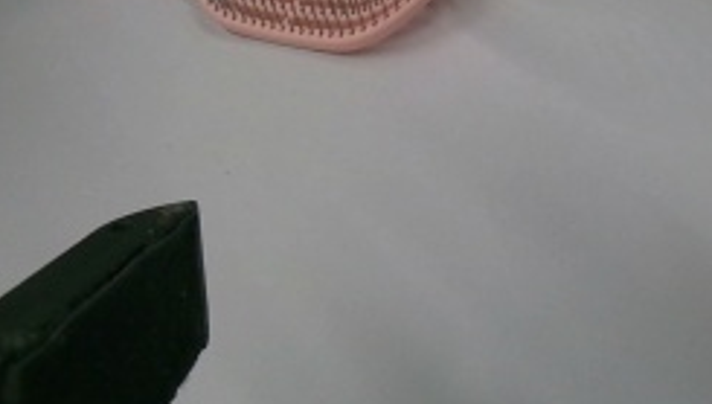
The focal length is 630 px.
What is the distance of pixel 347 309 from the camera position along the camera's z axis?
17.9 centimetres

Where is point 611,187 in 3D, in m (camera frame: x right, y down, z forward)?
(0.077, -0.004, 0.182)

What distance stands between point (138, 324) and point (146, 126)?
183mm

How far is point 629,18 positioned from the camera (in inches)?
8.86

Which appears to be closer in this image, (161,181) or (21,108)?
(161,181)

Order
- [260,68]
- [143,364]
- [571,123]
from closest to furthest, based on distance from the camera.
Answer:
[143,364], [571,123], [260,68]

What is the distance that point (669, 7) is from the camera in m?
0.224

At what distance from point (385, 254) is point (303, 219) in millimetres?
31

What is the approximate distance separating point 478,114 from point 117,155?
131 millimetres

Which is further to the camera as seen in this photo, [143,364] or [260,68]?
[260,68]

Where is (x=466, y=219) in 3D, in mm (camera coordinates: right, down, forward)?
(34, 5, 188)

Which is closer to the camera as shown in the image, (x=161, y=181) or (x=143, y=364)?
(x=143, y=364)

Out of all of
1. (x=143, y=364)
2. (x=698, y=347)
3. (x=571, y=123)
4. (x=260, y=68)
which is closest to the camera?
(x=143, y=364)

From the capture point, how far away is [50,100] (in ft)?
0.894

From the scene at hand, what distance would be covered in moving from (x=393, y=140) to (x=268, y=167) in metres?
0.043

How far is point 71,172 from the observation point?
0.242 meters

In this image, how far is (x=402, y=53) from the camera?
24.1 centimetres

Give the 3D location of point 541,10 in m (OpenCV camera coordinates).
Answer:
(0.074, -0.076, 0.239)

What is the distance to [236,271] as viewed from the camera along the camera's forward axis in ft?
0.645

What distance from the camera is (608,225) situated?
0.174 m

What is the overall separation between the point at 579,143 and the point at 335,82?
0.310 feet

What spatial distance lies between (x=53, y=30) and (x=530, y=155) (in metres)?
0.230

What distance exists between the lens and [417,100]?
224 mm
